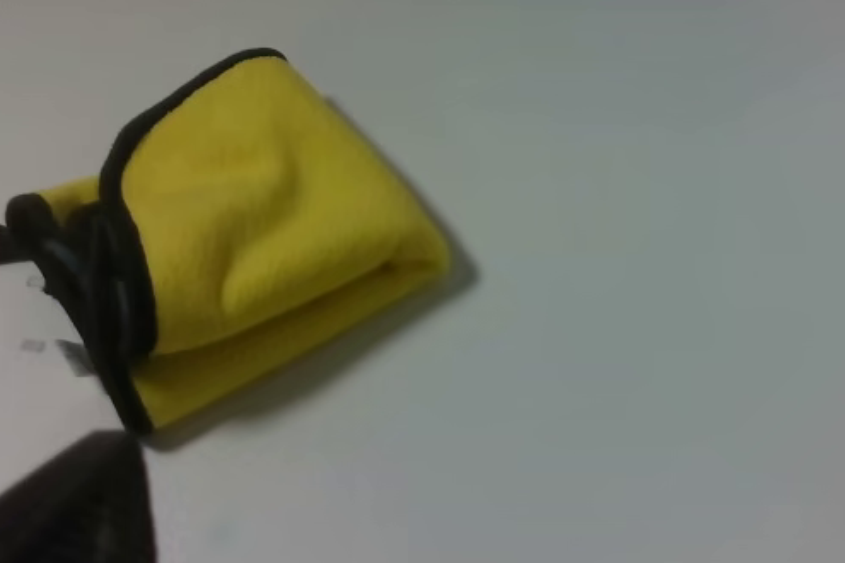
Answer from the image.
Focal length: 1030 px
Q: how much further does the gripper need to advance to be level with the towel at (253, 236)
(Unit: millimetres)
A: About 281 millimetres.
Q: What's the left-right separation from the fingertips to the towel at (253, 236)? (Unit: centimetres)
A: 10.7 centimetres to the left.
